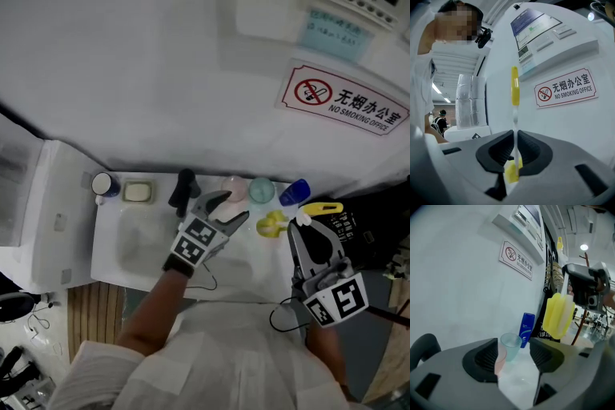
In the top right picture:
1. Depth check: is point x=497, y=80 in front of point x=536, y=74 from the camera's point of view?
No
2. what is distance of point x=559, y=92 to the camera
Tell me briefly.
19.9 cm, roughly.
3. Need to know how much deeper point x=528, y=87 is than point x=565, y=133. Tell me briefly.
About 14.9 cm.
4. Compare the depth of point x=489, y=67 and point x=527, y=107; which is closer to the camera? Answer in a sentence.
The nearer one is point x=527, y=107.
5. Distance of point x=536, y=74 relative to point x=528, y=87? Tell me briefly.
Close to 7.8 cm.
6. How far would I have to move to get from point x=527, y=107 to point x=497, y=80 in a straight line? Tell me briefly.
Best guess: 43.7 cm.
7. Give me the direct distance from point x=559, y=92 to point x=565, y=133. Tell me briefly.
16.3 cm
